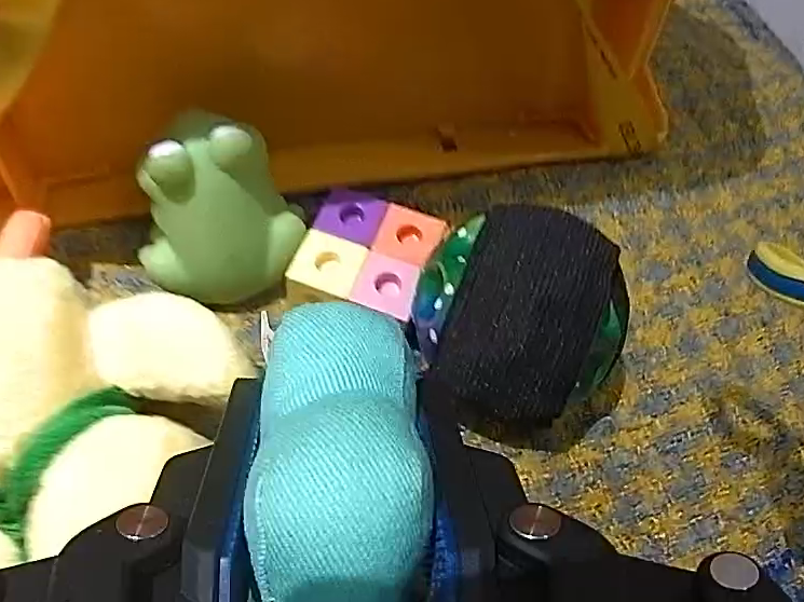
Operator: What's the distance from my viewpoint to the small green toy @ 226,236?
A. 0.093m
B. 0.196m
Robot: B. 0.196m
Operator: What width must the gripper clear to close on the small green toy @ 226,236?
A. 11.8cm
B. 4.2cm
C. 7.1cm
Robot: B. 4.2cm
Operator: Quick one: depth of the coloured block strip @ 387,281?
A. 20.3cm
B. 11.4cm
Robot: A. 20.3cm
